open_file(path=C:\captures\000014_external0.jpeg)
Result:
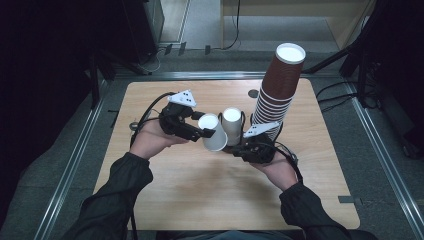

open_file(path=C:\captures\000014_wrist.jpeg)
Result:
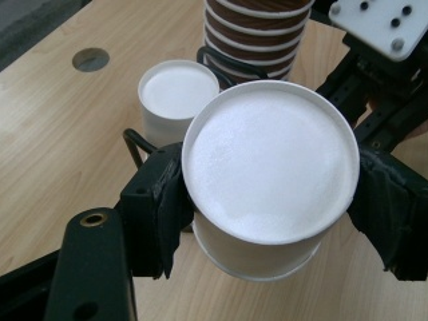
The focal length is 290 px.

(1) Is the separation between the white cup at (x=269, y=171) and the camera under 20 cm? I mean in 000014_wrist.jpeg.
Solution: yep
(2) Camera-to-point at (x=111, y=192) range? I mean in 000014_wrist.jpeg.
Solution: ~31.7 cm
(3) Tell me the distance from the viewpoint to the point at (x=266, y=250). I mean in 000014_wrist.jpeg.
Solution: ~8.1 cm
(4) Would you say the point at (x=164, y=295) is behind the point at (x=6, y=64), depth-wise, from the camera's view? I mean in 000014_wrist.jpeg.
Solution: nope
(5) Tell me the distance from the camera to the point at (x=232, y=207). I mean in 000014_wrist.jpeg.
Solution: ~8.4 cm
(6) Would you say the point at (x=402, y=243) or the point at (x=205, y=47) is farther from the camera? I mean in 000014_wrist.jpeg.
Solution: the point at (x=205, y=47)
